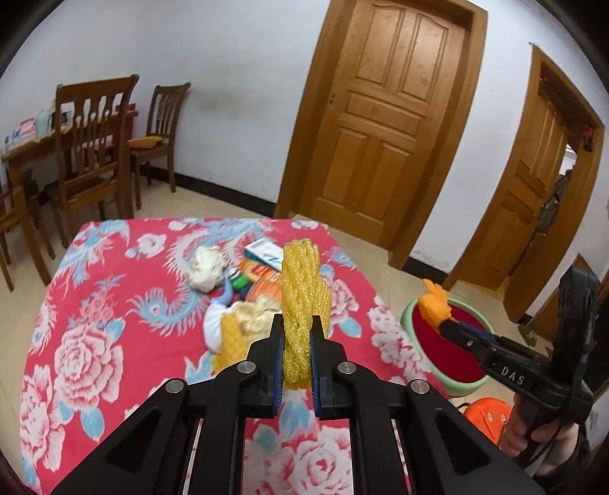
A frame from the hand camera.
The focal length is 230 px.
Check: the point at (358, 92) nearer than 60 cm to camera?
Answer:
No.
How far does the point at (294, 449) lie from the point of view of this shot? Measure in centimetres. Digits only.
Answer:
18
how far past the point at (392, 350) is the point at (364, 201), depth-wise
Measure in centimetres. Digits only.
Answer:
131
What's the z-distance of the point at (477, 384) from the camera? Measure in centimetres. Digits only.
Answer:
29
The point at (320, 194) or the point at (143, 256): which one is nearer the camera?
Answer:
point at (143, 256)
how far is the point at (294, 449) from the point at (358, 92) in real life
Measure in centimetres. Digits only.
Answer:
172
